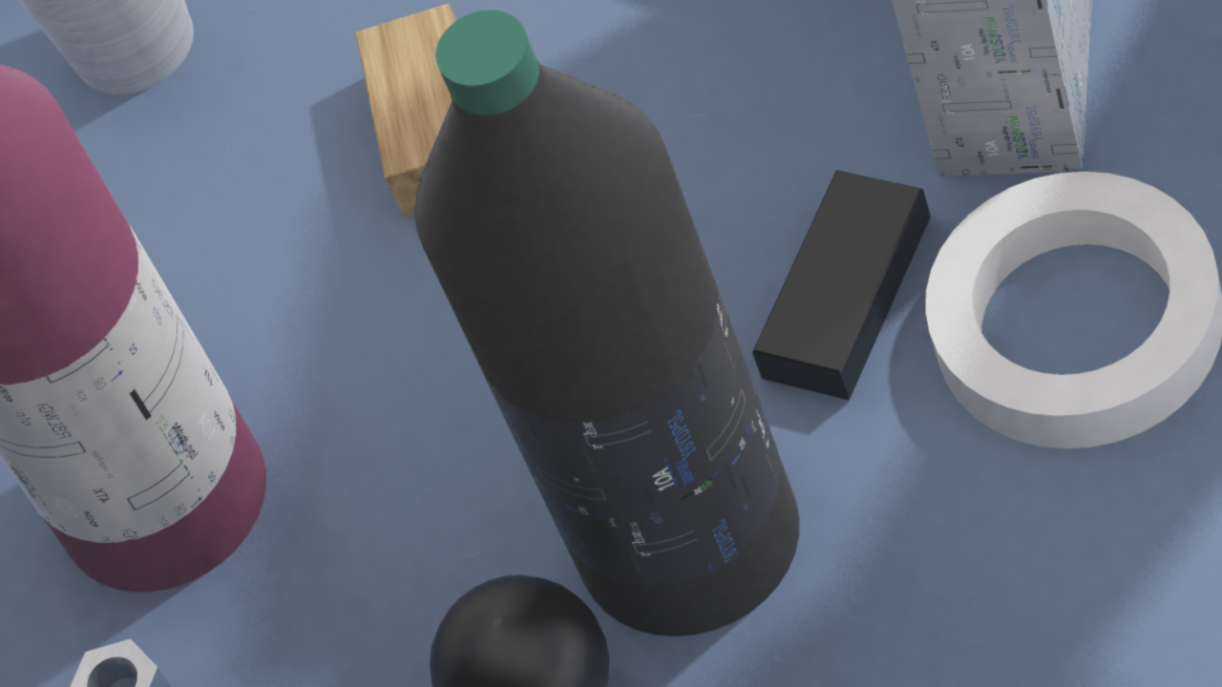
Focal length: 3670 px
Need the farther of the bottle at 602,336 and the block at 842,284 from the camera.

Checking the bottle at 602,336 against the block at 842,284, the farther from the camera turns out to be the block.

How much farther off is the spot at pixel 823,135 than the spot at pixel 22,292, in metres?

How much farther the spot at pixel 823,135 is than the spot at pixel 22,292 from the camera: 0.21 m.

Let me know the depth of the spot at pixel 700,423. (Unit: metres)

The distance from the camera to the spot at pixel 700,423 comes out to 1.29 m.

what is distance between the spot at pixel 22,292 and the block at 842,284
(Unit: metres)

The distance of the spot at pixel 22,292 from the block at 842,284 is about 0.33 m.

Depth estimate for the spot at pixel 456,357, please. (Unit: metres)

The camera sees the spot at pixel 456,357 at a depth of 1.49 m.

